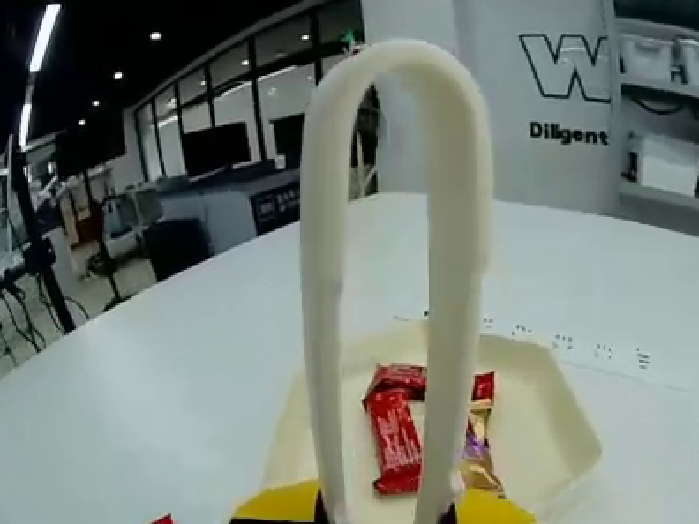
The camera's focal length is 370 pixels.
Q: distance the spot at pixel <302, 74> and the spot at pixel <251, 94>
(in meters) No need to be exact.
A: around 0.8 meters
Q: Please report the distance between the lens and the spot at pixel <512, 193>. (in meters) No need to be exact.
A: around 2.4 meters
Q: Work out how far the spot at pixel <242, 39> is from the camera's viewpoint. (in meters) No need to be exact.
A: around 3.7 meters
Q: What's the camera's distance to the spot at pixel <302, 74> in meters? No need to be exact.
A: around 3.6 meters
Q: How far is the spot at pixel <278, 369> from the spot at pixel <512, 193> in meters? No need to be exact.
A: around 2.4 meters
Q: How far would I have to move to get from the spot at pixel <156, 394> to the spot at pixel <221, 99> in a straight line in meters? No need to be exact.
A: around 4.8 meters
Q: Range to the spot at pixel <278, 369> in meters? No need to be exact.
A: around 0.3 meters
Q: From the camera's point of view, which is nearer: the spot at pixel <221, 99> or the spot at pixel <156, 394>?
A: the spot at pixel <156, 394>
